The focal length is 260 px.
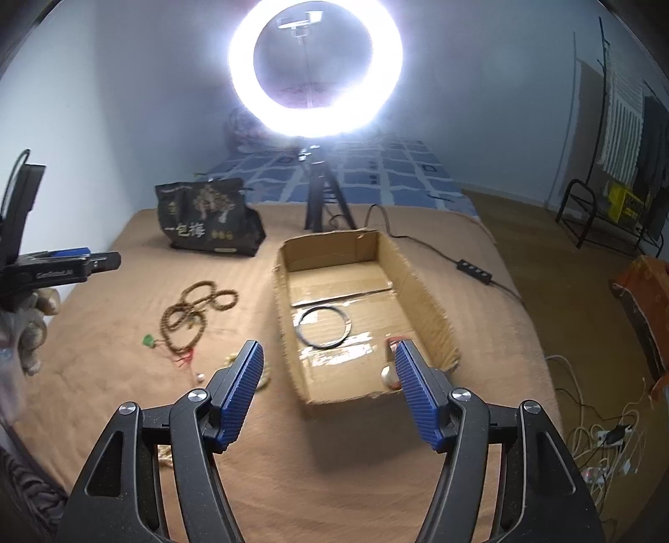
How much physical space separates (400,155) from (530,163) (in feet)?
3.830

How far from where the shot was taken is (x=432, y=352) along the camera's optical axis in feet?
0.939

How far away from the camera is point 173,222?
1.508 ft

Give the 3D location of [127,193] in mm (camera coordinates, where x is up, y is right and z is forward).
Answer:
(256, -609, 570)

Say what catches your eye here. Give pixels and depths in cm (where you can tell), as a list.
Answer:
- dark bangle [325, 326]
- cardboard box [422, 288]: 30.9 cm
- tripod [320, 201]: 40.8 cm

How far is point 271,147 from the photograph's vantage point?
1.066 metres

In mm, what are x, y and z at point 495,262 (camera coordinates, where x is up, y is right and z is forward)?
(30, 336, 444)

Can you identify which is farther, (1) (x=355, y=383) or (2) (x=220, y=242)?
(2) (x=220, y=242)

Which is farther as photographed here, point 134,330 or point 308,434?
point 134,330

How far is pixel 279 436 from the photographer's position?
233 mm

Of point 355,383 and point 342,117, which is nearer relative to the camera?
point 355,383

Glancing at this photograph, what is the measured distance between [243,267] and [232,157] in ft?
2.983

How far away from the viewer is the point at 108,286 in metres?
0.407

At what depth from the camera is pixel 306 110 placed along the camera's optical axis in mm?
323

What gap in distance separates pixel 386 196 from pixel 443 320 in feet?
1.603

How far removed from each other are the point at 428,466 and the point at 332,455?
10.2cm

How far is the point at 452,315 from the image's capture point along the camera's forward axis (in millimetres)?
348

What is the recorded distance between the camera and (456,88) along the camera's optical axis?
1102mm
